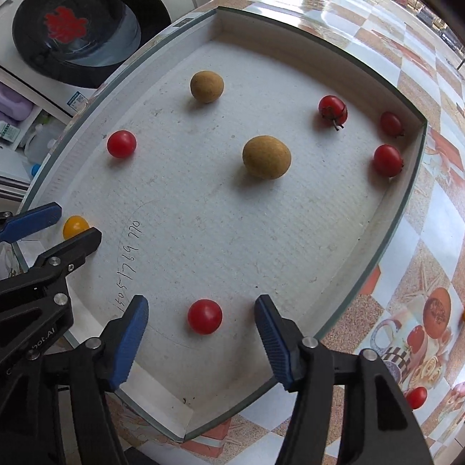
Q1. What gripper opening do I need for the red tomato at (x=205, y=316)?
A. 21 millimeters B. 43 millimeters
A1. A

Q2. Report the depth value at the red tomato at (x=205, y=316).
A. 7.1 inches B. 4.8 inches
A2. B

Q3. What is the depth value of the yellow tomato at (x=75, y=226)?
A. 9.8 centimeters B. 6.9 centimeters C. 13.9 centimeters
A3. C

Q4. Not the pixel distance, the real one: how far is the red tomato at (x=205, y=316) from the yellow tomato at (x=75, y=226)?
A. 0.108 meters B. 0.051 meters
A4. A

